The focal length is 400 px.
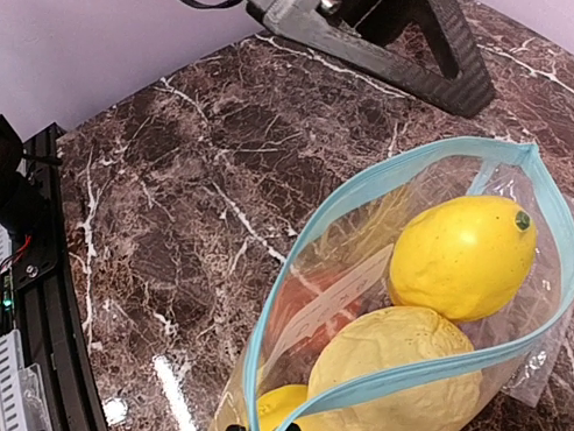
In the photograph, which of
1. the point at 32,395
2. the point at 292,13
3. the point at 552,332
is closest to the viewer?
the point at 292,13

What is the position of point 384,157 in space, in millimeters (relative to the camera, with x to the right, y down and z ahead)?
(98, -58, 389)

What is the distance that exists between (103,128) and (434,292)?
1.684ft

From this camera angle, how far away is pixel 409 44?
0.496 meters

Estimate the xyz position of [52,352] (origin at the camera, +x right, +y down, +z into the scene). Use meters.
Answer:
(-0.225, 0.130, 0.323)

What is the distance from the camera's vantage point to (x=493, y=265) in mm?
144

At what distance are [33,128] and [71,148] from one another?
0.400ft

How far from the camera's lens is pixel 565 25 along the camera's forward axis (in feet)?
1.483

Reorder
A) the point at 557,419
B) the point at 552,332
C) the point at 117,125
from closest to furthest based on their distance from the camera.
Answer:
the point at 557,419 < the point at 552,332 < the point at 117,125

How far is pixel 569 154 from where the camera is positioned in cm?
34.7

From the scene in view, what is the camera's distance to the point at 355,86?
460 millimetres

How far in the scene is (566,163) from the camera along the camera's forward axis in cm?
34.1

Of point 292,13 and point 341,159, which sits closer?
point 292,13

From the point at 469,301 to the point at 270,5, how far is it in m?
0.137

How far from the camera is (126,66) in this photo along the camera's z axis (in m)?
0.565

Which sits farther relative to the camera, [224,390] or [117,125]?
[117,125]

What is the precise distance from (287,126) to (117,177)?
210 mm

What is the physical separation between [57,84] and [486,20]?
66.4 centimetres

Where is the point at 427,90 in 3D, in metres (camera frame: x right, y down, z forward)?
(0.049, -0.043, 0.128)

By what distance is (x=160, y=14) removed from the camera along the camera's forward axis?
535mm

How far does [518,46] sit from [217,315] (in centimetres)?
52.3

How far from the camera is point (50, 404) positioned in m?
0.289

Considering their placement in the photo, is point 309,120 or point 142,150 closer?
point 309,120
